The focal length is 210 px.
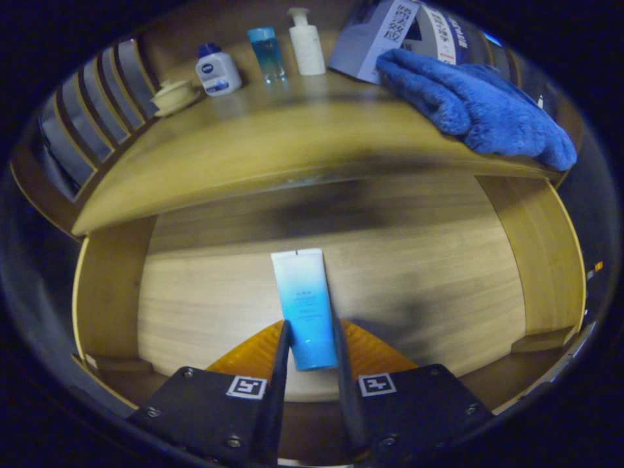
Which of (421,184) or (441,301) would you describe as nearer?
(441,301)

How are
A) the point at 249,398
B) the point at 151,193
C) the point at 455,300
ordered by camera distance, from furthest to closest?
the point at 455,300
the point at 151,193
the point at 249,398

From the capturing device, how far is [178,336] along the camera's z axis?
0.169 meters

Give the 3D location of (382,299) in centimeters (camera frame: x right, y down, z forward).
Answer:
(6.4, 6.8, 17.8)

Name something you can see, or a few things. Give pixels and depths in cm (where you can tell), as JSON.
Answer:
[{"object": "open wooden drawer", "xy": [113, 292]}, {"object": "blue-and-white plastic tube", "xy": [303, 305]}, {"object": "blue cap", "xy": [208, 49]}, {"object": "light wooden countertop", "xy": [256, 156], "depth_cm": 12.4}, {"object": "printed box", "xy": [370, 39]}, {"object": "tall white pump bottle", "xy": [306, 44]}]

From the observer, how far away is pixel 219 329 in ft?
0.570

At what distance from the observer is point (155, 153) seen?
166 millimetres

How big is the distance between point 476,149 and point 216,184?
0.168 meters

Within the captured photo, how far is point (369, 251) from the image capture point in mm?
205

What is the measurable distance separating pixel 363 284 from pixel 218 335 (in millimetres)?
152

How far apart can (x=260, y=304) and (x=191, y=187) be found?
134mm

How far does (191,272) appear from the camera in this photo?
8.27 inches

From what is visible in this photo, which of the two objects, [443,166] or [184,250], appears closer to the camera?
[443,166]

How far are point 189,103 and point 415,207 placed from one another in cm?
39.4

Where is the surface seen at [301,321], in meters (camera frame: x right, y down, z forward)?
(-0.008, 0.070, 0.137)

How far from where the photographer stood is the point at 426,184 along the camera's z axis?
24.4cm

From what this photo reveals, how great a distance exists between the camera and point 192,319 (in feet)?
0.591

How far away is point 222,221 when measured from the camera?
0.245 m
